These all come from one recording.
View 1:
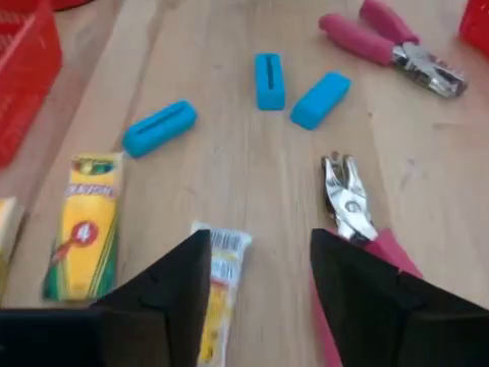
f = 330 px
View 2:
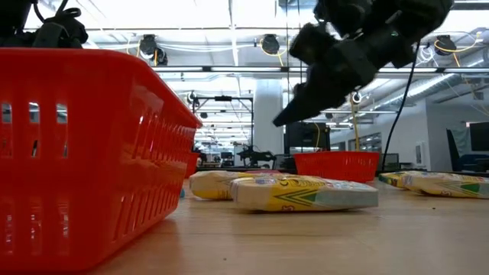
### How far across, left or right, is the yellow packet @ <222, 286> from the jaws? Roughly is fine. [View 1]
14 mm to the left

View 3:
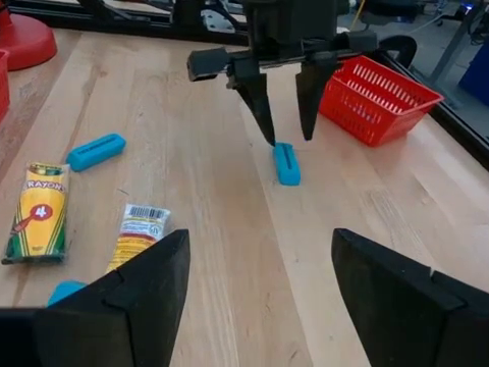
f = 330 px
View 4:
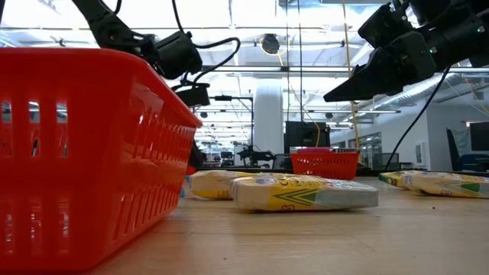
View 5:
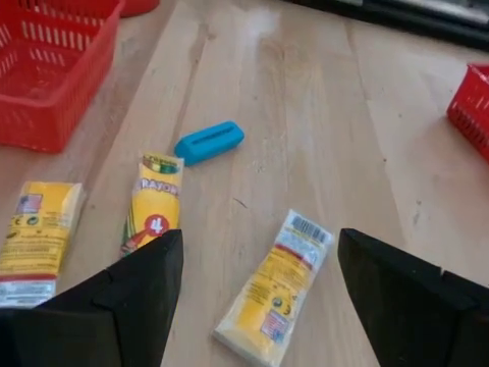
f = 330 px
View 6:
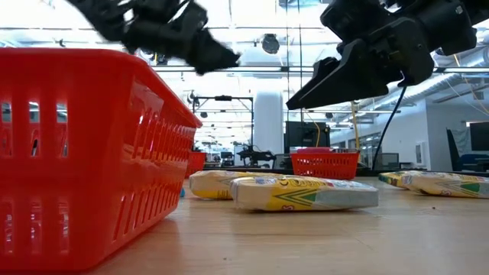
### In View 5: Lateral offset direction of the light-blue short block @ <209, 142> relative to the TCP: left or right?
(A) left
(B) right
(A) left

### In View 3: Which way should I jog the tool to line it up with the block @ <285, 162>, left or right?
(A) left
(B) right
(B) right

